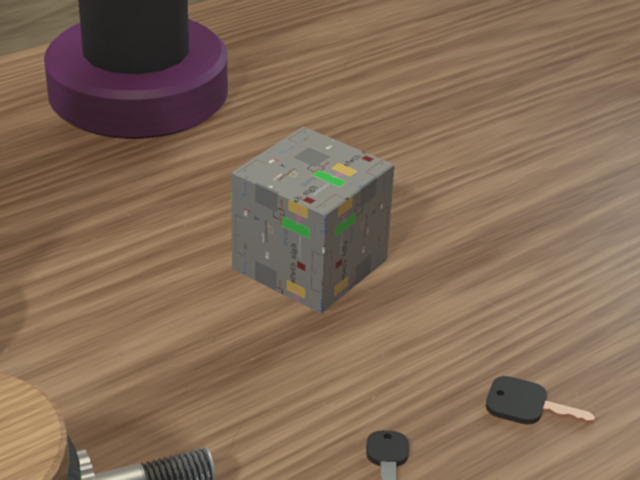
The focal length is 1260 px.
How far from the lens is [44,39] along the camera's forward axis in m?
1.185

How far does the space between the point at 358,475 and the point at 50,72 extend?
0.369m

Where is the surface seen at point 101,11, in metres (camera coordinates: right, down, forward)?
(-0.135, -0.141, 0.781)

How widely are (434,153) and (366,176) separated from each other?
15.3 centimetres

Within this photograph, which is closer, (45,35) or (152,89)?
(152,89)

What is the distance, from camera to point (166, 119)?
0.799m

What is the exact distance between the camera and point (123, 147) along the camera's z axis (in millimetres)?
797

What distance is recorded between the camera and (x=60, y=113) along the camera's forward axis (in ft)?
2.672

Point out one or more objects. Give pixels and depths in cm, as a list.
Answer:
- key [387, 451]: 58.3 cm

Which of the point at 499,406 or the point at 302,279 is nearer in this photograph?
the point at 499,406

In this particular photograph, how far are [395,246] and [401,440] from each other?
15.9cm

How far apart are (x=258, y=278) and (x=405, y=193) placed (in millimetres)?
126

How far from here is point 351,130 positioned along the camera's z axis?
2.701 feet

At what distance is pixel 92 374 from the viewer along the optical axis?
2.049 ft

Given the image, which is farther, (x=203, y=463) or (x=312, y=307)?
(x=312, y=307)

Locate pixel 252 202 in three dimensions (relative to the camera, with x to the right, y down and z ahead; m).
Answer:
(-0.035, -0.020, 0.660)

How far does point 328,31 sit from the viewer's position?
93.8cm

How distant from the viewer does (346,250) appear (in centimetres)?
66.4
